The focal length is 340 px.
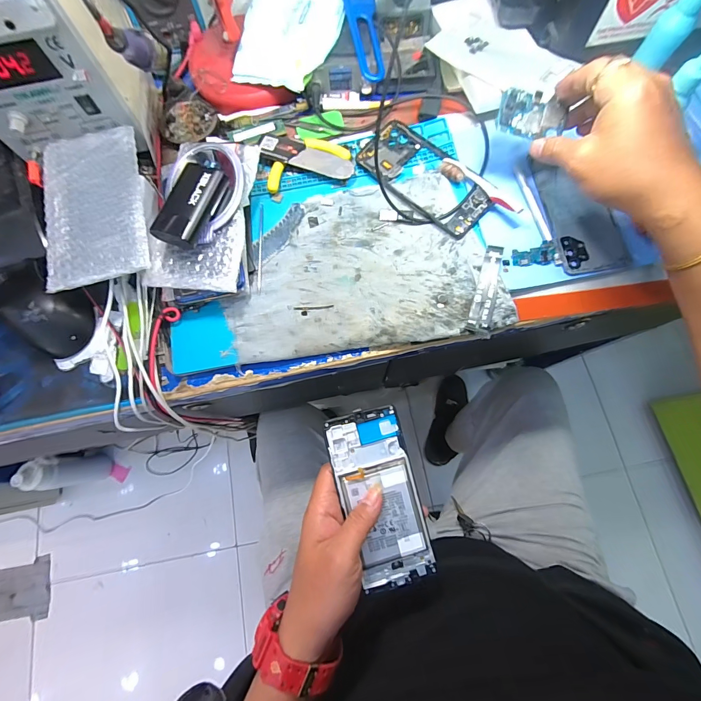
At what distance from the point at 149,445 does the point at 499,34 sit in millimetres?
1274

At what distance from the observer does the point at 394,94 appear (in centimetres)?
42.0

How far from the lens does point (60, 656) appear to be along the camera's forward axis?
1019 mm

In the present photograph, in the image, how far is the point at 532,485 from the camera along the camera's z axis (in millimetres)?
506

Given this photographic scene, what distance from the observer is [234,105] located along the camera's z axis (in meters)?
0.423

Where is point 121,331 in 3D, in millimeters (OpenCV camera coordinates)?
(-245, -20, 365)

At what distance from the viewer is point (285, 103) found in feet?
1.384

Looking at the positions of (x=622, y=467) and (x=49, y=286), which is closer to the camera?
(x=49, y=286)

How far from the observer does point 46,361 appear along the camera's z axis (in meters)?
0.362

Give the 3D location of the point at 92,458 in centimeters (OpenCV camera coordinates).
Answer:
(-87.2, 36.6, 115.4)

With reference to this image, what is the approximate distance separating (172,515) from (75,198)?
102.5 centimetres

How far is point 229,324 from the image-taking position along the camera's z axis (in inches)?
14.30

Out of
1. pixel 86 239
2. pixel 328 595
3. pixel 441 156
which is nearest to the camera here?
pixel 328 595

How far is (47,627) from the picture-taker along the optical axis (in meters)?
1.021

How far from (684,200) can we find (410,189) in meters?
0.238

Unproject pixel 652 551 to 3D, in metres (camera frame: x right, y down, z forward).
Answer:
(0.887, 0.591, 1.004)

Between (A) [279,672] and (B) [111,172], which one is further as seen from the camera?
(B) [111,172]

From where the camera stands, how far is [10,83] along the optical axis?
327mm

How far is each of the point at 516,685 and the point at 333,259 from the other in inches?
16.34

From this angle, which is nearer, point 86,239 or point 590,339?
point 86,239

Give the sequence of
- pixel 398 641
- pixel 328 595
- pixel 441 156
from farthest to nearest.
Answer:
1. pixel 441 156
2. pixel 398 641
3. pixel 328 595

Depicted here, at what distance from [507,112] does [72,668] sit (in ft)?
5.576

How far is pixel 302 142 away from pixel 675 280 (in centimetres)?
39.6
